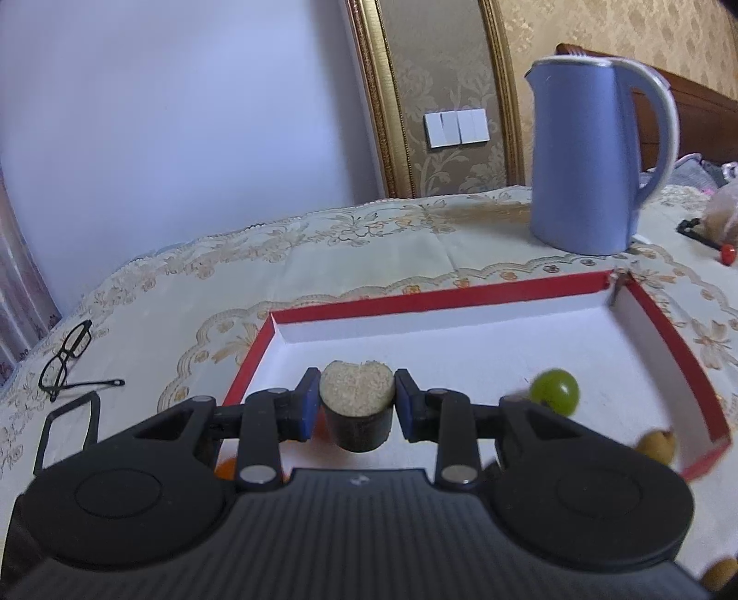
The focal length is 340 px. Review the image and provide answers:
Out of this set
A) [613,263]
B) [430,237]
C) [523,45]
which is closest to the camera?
[613,263]

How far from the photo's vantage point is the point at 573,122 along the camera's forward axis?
29.1cm

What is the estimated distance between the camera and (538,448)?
64 millimetres

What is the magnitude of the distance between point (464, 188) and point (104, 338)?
89.6 centimetres

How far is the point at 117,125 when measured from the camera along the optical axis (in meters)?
0.717

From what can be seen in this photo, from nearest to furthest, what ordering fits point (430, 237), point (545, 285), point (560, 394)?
point (560, 394), point (545, 285), point (430, 237)

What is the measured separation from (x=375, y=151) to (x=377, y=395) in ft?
2.660

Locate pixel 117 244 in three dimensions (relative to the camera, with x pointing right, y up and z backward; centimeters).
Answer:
(-75.7, 14.9, -87.4)

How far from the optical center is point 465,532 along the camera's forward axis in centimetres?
4.5

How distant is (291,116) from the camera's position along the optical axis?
2.680 feet

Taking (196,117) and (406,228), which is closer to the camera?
(406,228)

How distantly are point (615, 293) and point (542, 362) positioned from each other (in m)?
0.109

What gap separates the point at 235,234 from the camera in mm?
644

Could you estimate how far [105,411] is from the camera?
10.39 inches

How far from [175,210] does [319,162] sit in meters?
0.440

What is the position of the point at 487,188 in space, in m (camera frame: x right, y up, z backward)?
(0.360, 0.295, -0.897)

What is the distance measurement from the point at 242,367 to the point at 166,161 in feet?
2.730

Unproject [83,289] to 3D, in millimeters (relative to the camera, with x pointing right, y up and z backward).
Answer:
(-958, 11, -911)

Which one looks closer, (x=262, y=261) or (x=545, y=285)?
(x=545, y=285)

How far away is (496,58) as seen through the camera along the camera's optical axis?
2.345 feet

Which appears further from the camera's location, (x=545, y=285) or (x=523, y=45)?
(x=523, y=45)

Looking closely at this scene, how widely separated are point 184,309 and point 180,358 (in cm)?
11.0

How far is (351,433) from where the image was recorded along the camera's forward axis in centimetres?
13.1
